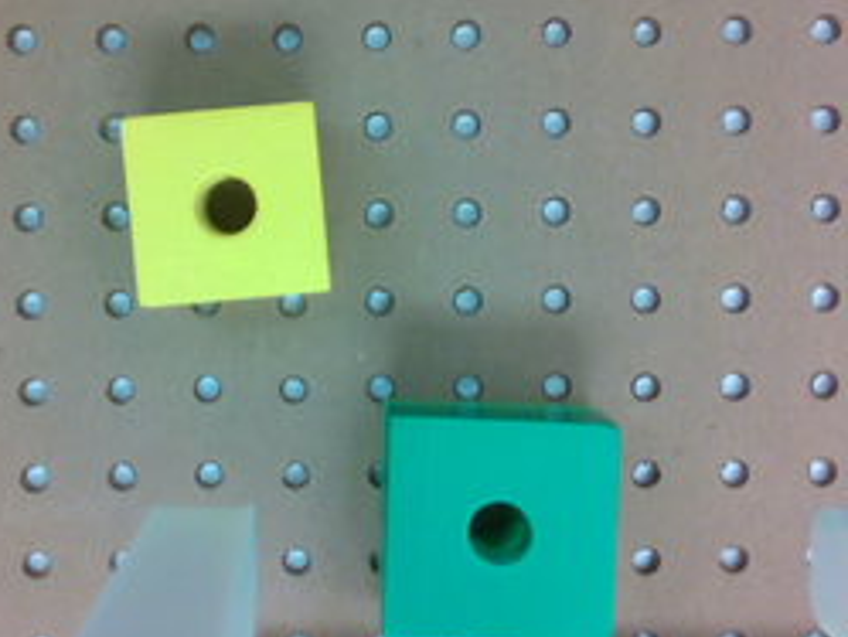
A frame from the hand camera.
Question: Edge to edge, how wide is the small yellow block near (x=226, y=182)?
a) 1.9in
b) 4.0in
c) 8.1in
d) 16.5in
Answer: a)

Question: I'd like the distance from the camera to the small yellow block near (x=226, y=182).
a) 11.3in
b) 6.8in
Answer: a)

